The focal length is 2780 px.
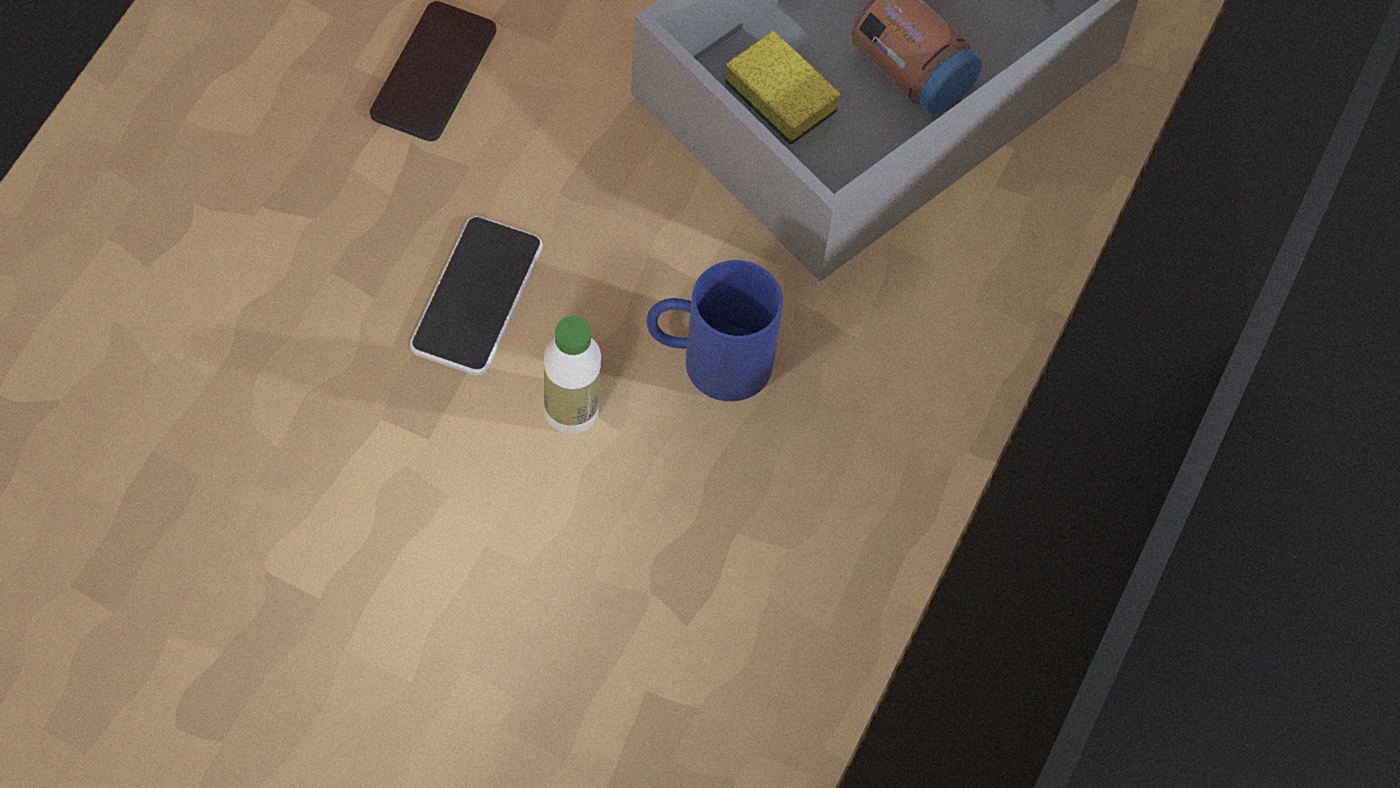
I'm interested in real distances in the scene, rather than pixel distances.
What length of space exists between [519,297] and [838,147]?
33.1 centimetres

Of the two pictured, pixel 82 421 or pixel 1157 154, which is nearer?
pixel 82 421

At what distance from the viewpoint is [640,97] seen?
2.544 meters

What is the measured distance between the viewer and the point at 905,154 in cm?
239.8

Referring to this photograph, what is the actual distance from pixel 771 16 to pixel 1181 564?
107.8 centimetres

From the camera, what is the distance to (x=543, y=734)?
2257mm

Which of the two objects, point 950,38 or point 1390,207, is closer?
point 950,38

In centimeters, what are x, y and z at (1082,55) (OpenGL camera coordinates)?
(34.7, 30.7, -252.3)

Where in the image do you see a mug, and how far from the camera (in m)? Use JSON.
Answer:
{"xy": [733, 312], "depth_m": 2.421}

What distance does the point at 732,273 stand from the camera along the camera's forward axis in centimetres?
236.3

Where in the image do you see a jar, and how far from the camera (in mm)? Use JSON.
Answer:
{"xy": [917, 52], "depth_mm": 2509}

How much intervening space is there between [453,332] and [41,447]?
363mm

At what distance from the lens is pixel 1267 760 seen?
325.2 centimetres

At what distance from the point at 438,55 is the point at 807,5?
350mm

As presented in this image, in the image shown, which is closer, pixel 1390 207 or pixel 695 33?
pixel 695 33

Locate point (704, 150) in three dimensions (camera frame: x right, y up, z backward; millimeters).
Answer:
(4, 219, -2502)

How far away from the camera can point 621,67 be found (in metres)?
2.570

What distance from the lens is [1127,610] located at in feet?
6.661

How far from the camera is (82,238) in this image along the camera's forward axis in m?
2.453
